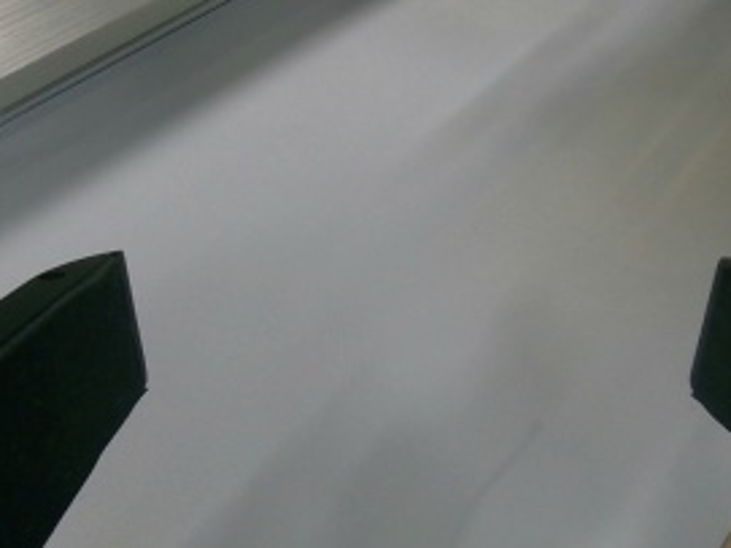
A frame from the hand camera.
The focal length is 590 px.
Prompt: How much distance lies between the surface at (71, 230) and the surface at (535, 438), point to point?
Response: about 14.3 cm

Prompt: Which lies at a shorter distance from the camera: the surface at (384, 117) or the surface at (670, 271)?
Response: the surface at (670, 271)

Prompt: Is the surface at (346, 543) at less than 5 cm from the camera? Write 1 for yes and 0 for no.
Response: 0

Prompt: How far from the surface at (384, 117) is the surface at (419, 427)?
Response: about 11.0 cm

Prompt: What's nearer the camera in this picture, the surface at (71, 230) or the surface at (419, 427)?
Response: the surface at (419, 427)

